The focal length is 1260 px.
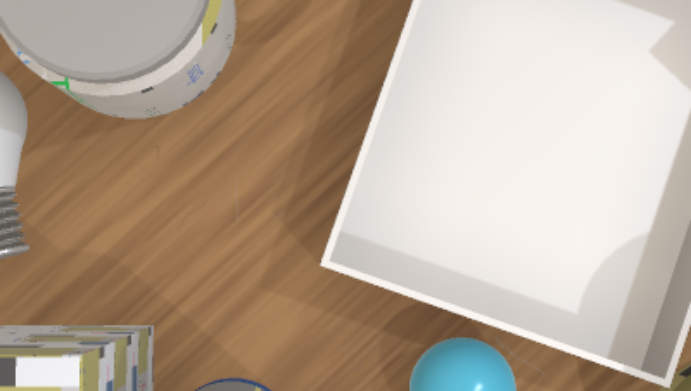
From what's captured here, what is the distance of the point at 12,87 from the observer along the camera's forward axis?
1.642 feet

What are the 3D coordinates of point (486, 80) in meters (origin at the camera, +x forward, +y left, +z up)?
(0.532, -0.059, 0.049)

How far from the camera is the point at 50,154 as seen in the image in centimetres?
52.9

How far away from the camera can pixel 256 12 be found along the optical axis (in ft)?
1.751

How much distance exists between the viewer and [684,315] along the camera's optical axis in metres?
0.493

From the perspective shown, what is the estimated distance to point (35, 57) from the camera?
43.2cm

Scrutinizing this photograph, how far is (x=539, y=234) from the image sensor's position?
529 mm

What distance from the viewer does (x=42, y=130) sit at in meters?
0.529

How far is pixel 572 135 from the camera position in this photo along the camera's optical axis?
532 millimetres

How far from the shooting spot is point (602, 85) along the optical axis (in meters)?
0.533
